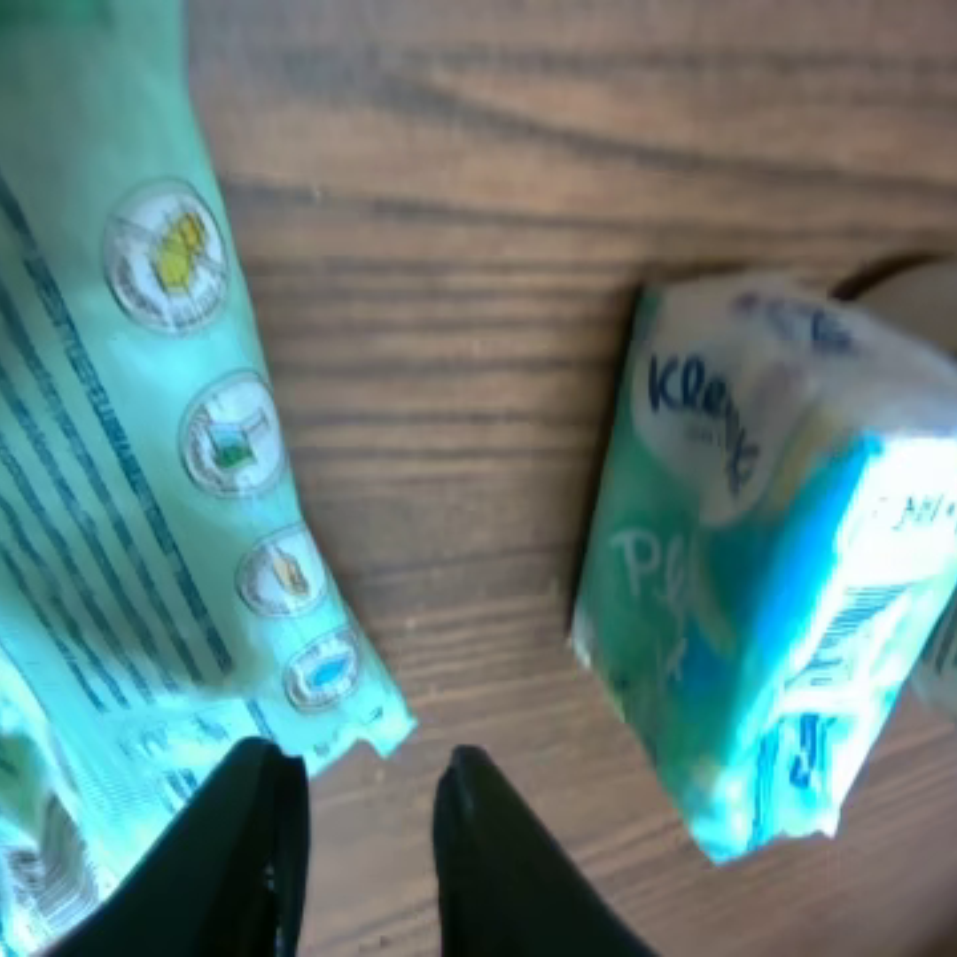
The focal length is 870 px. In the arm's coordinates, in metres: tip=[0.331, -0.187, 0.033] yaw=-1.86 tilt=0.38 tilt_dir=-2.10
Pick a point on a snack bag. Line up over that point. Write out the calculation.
Snack bag: at (822, 463)
Where the gripper would land: (314, 703)
Gap right in the picture: about 0.055 m
Gap up in the picture: about 0.030 m
Picture right, in the arm's axes = (cos(yaw), sin(yaw)) = (cos(-1.86), sin(-1.86)) = (-0.285, -0.958)
Picture up, in the arm's axes = (-sin(yaw), cos(yaw)) = (0.958, -0.285)
Move = gap right * picture right + gap up * picture up = 0.055 * (-0.285, -0.958) + 0.030 * (0.958, -0.285) = (0.013, -0.061) m
Goal = tip + move = (0.331, -0.187) + (0.013, -0.061) = (0.344, -0.248) m
Length of the move = sqrt(0.013^2 + (-0.061)^2) = 0.062 m
Lined up already (within 0.02 m)? 0.062 >= 0.02, so no
